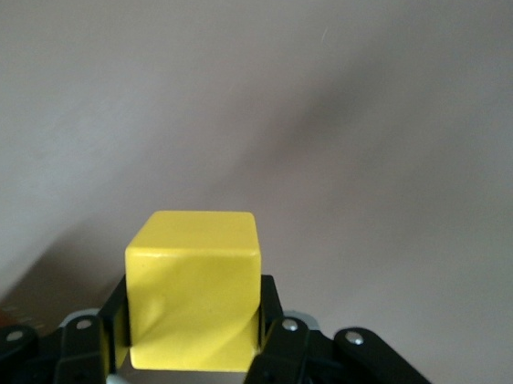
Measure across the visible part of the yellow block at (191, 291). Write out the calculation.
Physical size ≈ 5.0 cm
Edge pixels: (128, 291), (259, 291)
Size in the image = 259 - 128 = 131 px
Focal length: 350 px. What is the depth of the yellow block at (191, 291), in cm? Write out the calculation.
Depth = focal length * physical size / size in the image = 350 * 5.0 / 131 = 13.4 cm
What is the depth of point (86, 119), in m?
0.432
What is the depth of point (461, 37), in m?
0.443
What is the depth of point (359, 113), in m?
0.453
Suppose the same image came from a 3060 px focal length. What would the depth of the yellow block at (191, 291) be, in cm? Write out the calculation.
Depth = focal length * physical size / size in the image = 3060 * 5.0 / 131 = 116.8 cm
